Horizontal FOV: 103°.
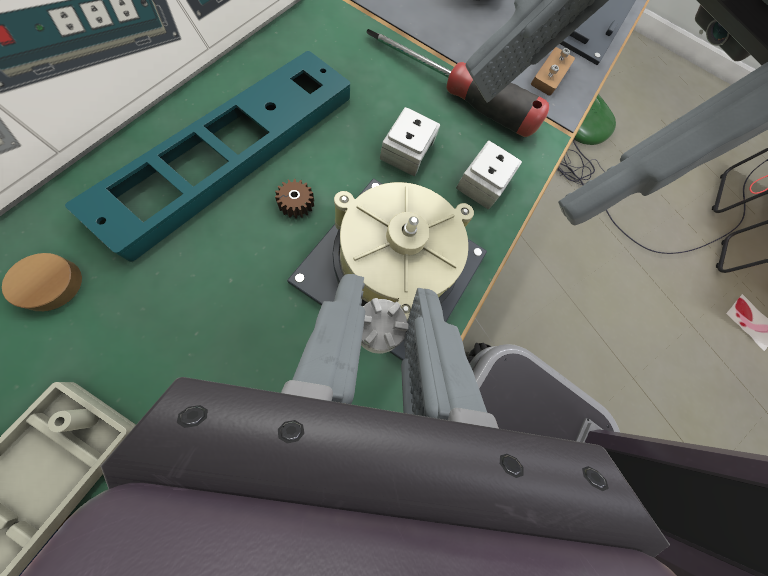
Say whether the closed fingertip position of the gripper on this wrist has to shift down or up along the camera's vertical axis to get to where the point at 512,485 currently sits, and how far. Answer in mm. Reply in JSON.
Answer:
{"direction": "down", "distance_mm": 27}

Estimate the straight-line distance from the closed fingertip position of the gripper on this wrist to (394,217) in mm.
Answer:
64

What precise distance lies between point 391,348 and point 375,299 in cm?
2.5

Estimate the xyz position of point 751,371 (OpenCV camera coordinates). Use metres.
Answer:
(1.500, 0.341, 1.244)

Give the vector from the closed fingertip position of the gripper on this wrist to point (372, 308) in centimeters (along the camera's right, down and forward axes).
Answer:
(-0.6, 0.1, -0.1)

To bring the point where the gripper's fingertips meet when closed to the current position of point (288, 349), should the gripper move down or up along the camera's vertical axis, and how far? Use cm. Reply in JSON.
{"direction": "down", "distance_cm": 3.4}

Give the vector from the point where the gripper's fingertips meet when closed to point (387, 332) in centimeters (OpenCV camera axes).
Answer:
(0.1, 1.3, -0.4)

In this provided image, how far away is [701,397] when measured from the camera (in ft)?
3.866

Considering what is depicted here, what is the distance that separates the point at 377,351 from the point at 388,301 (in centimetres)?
2.5

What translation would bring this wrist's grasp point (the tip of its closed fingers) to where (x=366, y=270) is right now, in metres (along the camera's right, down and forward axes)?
(-0.011, -0.020, 0.032)

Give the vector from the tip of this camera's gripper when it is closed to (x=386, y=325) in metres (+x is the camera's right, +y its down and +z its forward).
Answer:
(0.001, 0.010, -0.003)

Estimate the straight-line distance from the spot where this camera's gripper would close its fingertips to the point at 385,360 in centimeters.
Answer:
8.1

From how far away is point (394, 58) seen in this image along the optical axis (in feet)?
1.050

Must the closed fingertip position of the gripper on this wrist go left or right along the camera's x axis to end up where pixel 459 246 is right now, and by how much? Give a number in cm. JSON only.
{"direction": "right", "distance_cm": 4.9}

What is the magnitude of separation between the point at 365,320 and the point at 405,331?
2.1 centimetres

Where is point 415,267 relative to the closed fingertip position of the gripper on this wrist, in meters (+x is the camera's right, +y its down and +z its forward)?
(0.019, -0.022, 0.037)

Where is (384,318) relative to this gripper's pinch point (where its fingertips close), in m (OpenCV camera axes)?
(0.000, 0.006, -0.002)

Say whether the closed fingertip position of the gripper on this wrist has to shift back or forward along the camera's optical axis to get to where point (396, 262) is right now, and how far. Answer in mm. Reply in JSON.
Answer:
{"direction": "forward", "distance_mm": 36}

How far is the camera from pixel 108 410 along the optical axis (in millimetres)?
185

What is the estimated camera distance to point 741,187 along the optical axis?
5.176 feet
